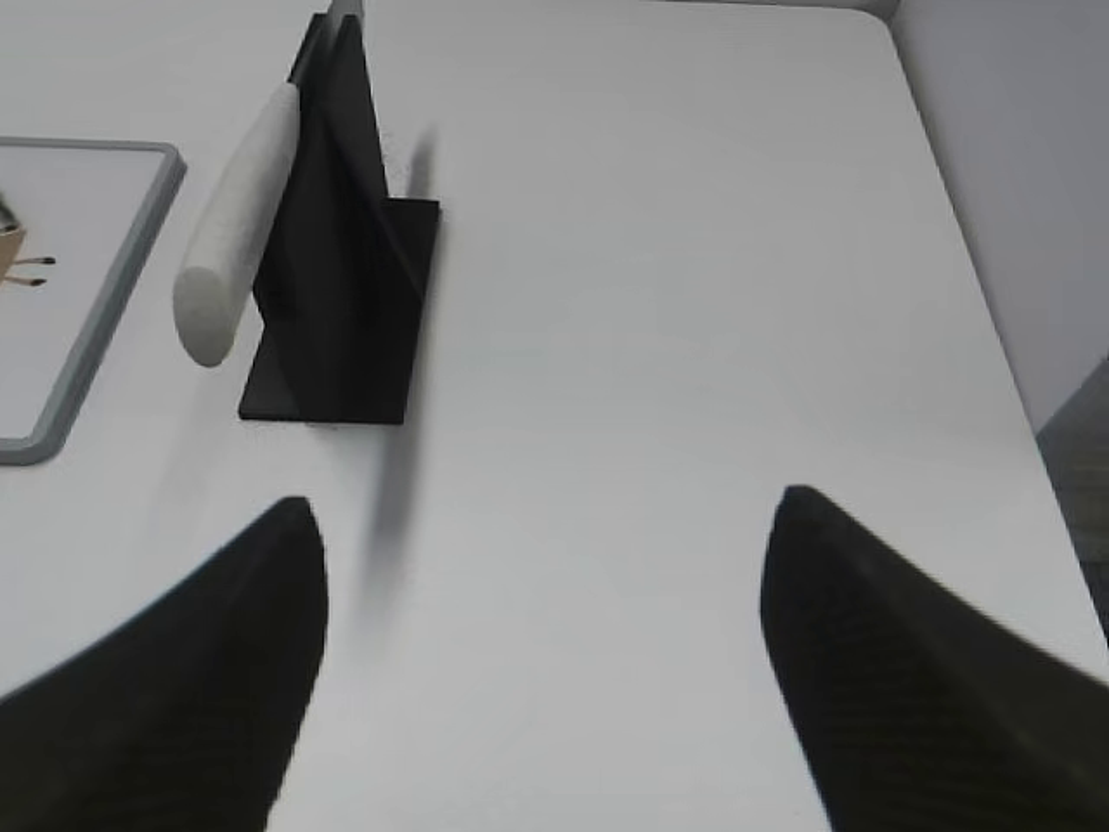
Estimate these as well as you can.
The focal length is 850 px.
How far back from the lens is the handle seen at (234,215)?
About 28.4 centimeters
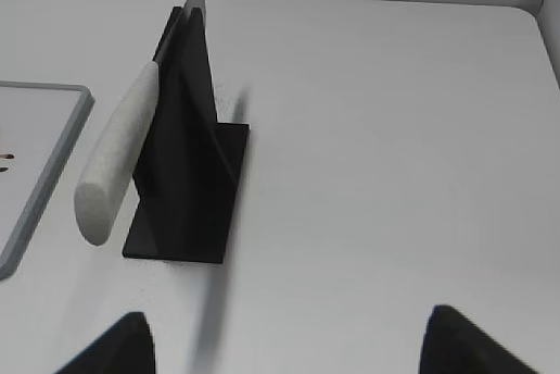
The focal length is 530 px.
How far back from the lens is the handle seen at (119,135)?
About 28.5 centimeters
